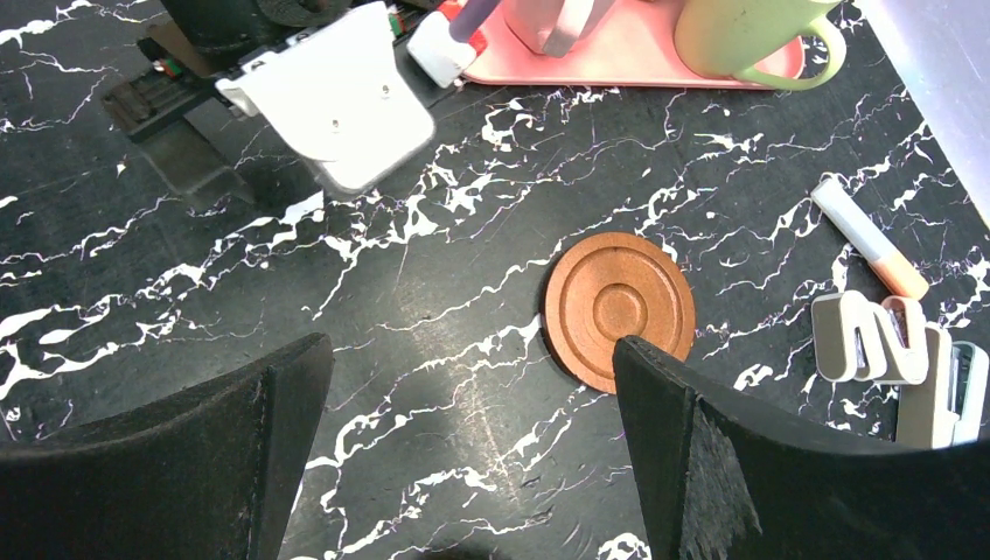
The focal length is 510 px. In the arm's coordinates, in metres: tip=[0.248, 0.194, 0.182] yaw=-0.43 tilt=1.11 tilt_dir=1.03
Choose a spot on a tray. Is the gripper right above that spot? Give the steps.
Tray: at (624, 57)
Going straight down, the gripper lands at: (419, 374)
Error right in the picture: about 0.146 m
Error up in the picture: about 0.234 m
Picture right, in the arm's axes = (cos(yaw), sin(yaw)) = (cos(-0.43), sin(-0.43)) = (0.909, -0.417)
Picture up, in the arm's axes = (-sin(yaw), cos(yaw)) = (0.417, 0.909)
Move = error right * picture right + error up * picture up = 0.146 * (0.909, -0.417) + 0.234 * (0.417, 0.909) = (0.230, 0.152) m
New position = tip + move = (0.248, 0.194) + (0.230, 0.152) = (0.478, 0.346) m
Length of the move = sqrt(0.230^2 + 0.152^2) = 0.276 m
Lined up (within 0.02 m)? 0.276 >= 0.02, so no
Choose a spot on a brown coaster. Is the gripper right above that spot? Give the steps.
Brown coaster: at (616, 286)
Going straight down, the gripper lands at: (419, 374)
Error right in the picture: about 0.131 m
Error up in the picture: about 0.059 m
Picture right, in the arm's axes = (cos(yaw), sin(yaw)) = (cos(-0.43), sin(-0.43)) = (0.909, -0.417)
Picture up, in the arm's axes = (-sin(yaw), cos(yaw)) = (0.417, 0.909)
Move = error right * picture right + error up * picture up = 0.131 * (0.909, -0.417) + 0.059 * (0.417, 0.909) = (0.144, -0.001) m
New position = tip + move = (0.248, 0.194) + (0.144, -0.001) = (0.392, 0.193) m
Length of the move = sqrt(0.144^2 + (-0.001)^2) = 0.144 m
Lined up (within 0.02 m)? 0.144 >= 0.02, so no
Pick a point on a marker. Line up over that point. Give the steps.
Marker: at (901, 279)
Going straight down, the gripper lands at: (419, 374)
Error right in the picture: about 0.369 m
Error up in the picture: about 0.071 m
Picture right, in the arm's axes = (cos(yaw), sin(yaw)) = (cos(-0.43), sin(-0.43)) = (0.909, -0.417)
Picture up, in the arm's axes = (-sin(yaw), cos(yaw)) = (0.417, 0.909)
Move = error right * picture right + error up * picture up = 0.369 * (0.909, -0.417) + 0.071 * (0.417, 0.909) = (0.365, -0.089) m
New position = tip + move = (0.248, 0.194) + (0.365, -0.089) = (0.613, 0.105) m
Length of the move = sqrt(0.365^2 + (-0.089)^2) = 0.376 m
Lined up already (within 0.02 m)? 0.376 >= 0.02, so no
